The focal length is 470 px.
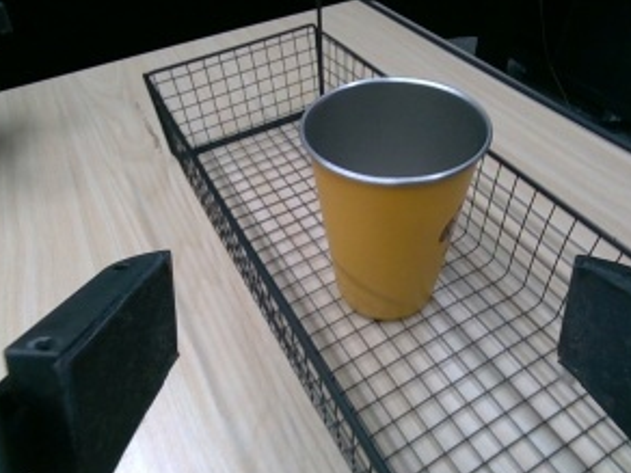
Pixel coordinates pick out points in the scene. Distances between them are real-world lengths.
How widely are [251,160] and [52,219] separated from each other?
158 mm

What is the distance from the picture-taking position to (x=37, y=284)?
31.3 centimetres

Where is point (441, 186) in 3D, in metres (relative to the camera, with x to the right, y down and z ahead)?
(0.051, -0.020, 0.189)

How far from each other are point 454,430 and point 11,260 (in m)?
0.310

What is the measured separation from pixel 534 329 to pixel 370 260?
4.43 inches

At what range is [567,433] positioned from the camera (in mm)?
224

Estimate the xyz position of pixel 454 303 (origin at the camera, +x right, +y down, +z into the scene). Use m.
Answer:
(0.083, 0.040, 0.279)

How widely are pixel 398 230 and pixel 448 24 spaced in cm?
168.3

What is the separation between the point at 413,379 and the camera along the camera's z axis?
0.248 m

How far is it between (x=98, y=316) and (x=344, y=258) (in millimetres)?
179

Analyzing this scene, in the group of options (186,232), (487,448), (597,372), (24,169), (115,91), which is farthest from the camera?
(115,91)

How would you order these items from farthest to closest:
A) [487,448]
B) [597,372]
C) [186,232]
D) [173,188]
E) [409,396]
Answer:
[173,188] → [186,232] → [409,396] → [487,448] → [597,372]

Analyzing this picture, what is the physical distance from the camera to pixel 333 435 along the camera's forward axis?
0.231m

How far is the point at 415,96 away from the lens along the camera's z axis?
0.244m

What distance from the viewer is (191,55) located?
54.6cm

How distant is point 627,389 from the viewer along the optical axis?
77 mm

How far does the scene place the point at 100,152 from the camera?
41.7 centimetres

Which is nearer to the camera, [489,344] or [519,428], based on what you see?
[519,428]

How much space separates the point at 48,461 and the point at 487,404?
21.9cm

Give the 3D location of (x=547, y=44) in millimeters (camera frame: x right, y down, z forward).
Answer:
(780, -646, 1562)

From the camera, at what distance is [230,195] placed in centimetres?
36.3

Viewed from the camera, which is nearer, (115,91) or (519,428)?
(519,428)

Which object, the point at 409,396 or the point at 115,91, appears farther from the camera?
the point at 115,91
